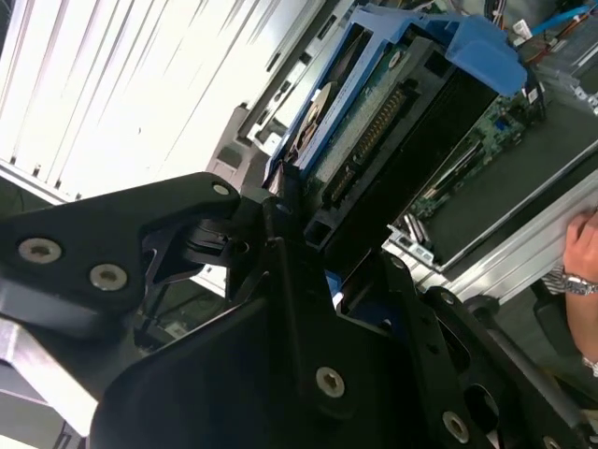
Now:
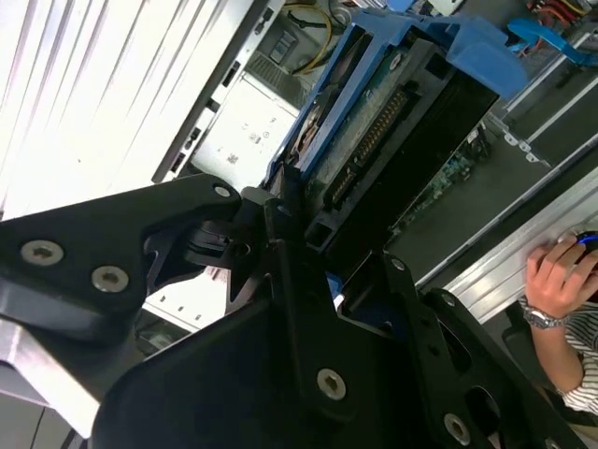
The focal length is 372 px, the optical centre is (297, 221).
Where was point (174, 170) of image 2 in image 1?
[260, 124]
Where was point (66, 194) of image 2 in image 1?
[124, 162]
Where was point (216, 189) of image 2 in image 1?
on the gripper
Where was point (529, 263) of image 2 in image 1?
[569, 230]
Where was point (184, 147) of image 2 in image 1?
[273, 100]
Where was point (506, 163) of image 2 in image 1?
[562, 125]
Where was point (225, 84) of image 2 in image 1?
[320, 38]
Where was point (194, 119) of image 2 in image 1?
[287, 72]
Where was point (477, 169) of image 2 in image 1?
[529, 134]
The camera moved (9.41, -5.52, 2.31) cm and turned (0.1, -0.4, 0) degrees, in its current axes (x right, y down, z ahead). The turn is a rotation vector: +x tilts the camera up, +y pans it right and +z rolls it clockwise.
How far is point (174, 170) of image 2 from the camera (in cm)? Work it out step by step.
Same point in image 1: (260, 124)
Lens distortion: small
Without the rotation = (260, 124) rotated by (-0.1, 0.4, 0) degrees = (263, 125)
Parallax in x = 263 - 174 = 89 px
Pixels from centre = 263 - 297 = -34 px
Depth = (focal length * move right - pixels from centre * move ahead) / parallax = (372 * 9.41 - (-34) * 2.31) / 89 = (3500.52 - (-78.54)) / 89 = 3579.06 / 89 = 40.2 cm
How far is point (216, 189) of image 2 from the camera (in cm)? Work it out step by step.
Same point in image 1: it moves with the camera, so can't triangulate
Depth by eye ≈ 11.2 cm
